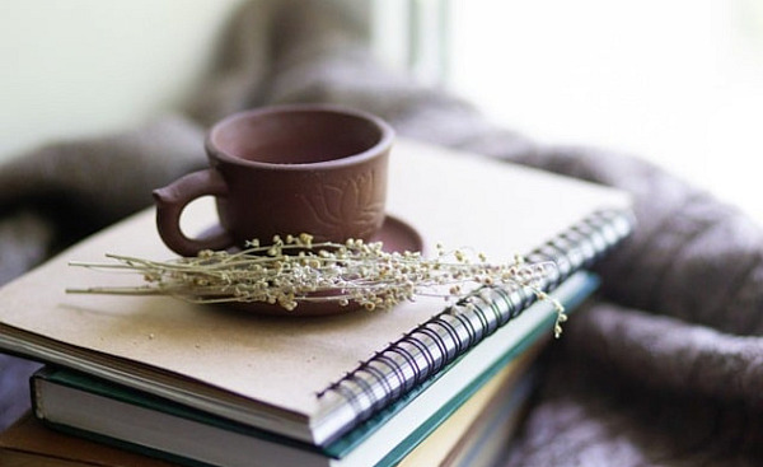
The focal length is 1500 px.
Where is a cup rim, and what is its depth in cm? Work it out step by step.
Position in the image: (302, 108)
Edges: (205, 139), (393, 134)
Apparent size = √((393 - 205)² + (139 - 134)²) = 188 px
Physical size ≈ 7.9 cm
Depth = focal length × physical size / apparent size = 1500 × 7.9 / 188 = 63.0 cm
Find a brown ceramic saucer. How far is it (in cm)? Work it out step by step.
Position in the image: (392, 243)
Edges: (229, 307), (415, 230)
Apparent size = √((415 - 229)² + (307 - 230)²) = 201 px
Physical size ≈ 8.9 cm
Depth = focal length × physical size / apparent size = 1500 × 8.9 / 201 = 66.4 cm
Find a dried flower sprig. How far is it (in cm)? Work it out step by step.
Position in the image: (323, 276)
Edges: (75, 265), (544, 276)
Apparent size = √((544 - 75)² + (276 - 265)²) = 469 px
Physical size ≈ 19.0 cm
Depth = focal length × physical size / apparent size = 1500 × 19.0 / 469 = 60.8 cm
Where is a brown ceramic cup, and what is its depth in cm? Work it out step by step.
Position in the image: (284, 178)
Edges: (157, 209), (388, 153)
Apparent size = √((388 - 157)² + (209 - 153)²) = 238 px
Physical size ≈ 9.8 cm
Depth = focal length × physical size / apparent size = 1500 × 9.8 / 238 = 61.8 cm
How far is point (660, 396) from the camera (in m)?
0.703
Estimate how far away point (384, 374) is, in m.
0.574
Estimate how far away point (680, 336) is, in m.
0.699
